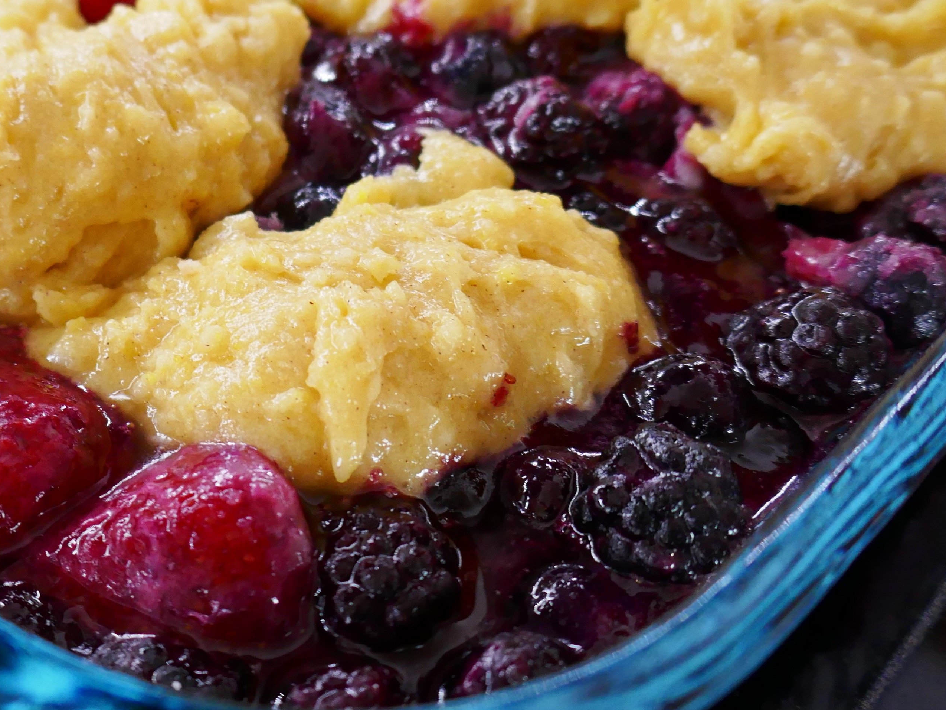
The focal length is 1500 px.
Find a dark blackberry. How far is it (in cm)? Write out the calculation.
Pixel: (661, 507)
Opposite edges: (569, 507), (742, 507)
Span in the image = 742 − 569 = 173 px
Actual span ≈ 2.3 cm
Depth = focal length × actual span ÷ span in the image = 1500 × 2.3 ÷ 173 = 19.9 cm
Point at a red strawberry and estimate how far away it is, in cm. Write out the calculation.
Pixel: (190, 551)
Opposite edges: (29, 554), (313, 554)
Span in the image = 313 − 29 = 284 px
Actual span ≈ 3.7 cm
Depth = focal length × actual span ÷ span in the image = 1500 × 3.7 ÷ 284 = 19.5 cm
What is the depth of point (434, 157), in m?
0.26
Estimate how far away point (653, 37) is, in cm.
28.3
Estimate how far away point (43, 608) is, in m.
0.20
